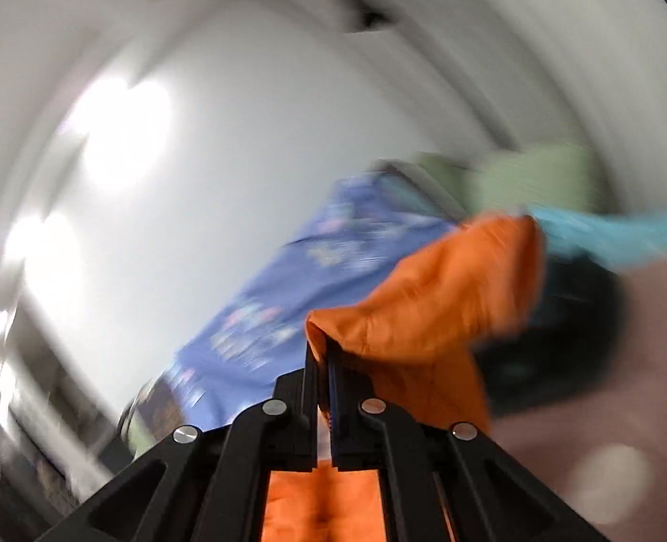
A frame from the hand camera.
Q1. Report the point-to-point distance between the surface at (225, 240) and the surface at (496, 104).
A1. 126cm

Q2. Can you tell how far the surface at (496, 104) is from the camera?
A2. 72cm

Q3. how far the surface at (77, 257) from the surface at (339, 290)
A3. 172cm

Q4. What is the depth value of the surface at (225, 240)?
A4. 131cm

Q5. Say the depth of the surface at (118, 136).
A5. 122cm

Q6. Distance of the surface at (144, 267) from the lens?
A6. 134cm

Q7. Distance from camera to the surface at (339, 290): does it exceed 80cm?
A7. Yep

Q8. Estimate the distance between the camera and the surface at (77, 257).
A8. 135cm

